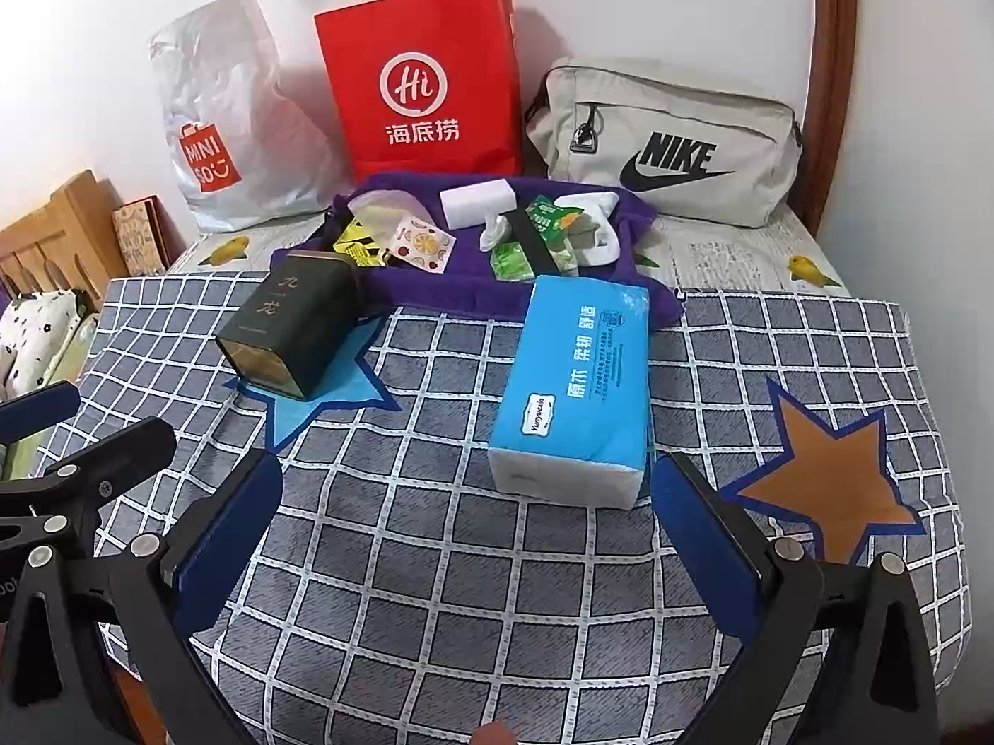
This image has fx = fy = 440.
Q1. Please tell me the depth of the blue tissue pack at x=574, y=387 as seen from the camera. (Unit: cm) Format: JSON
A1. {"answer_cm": 24.8}

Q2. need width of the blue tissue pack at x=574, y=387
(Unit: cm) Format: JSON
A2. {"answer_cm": 8.7}

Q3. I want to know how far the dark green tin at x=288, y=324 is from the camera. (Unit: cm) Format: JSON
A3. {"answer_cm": 31.5}

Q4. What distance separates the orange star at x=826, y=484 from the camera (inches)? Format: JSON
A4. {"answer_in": 8.6}

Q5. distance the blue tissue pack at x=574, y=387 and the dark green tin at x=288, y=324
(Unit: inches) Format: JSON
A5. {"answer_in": 8.4}

